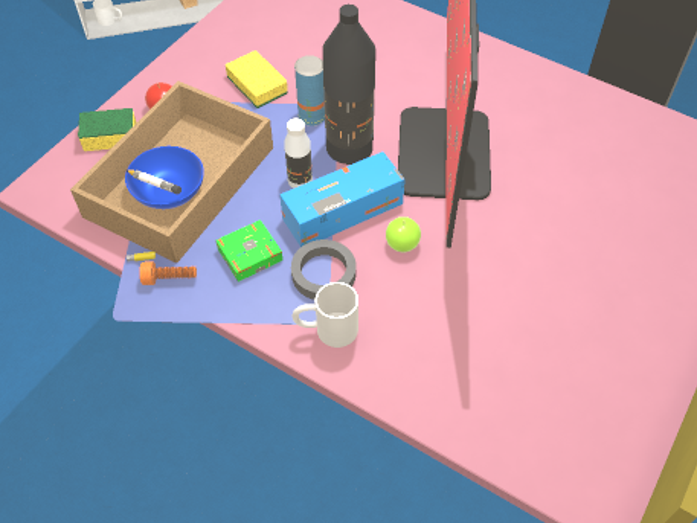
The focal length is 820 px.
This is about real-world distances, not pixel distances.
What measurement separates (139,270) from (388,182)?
0.434m

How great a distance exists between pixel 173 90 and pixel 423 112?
18.47 inches

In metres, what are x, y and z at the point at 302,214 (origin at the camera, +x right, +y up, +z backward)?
(-0.075, 0.078, -1.356)

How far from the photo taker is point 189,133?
1552 millimetres

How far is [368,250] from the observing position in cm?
139.9

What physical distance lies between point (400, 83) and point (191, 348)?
1.093 m

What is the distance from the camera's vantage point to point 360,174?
140.5cm

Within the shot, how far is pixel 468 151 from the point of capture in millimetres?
1516

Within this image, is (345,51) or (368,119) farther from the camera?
(368,119)

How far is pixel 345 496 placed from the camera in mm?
2111

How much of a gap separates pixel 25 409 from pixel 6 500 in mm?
250

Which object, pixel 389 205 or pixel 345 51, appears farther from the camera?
pixel 389 205

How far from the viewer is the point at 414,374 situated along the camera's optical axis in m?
1.265

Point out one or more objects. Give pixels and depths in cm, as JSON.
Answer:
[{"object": "bottle", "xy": [348, 89], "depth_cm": 135.8}, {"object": "box", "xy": [342, 198], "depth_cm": 137.5}, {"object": "sponge", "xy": [256, 78], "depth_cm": 159.3}]

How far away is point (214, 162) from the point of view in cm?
151.0

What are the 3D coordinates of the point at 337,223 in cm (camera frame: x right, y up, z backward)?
(-1.8, 6.5, -139.7)

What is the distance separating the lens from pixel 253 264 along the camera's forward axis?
1350 mm
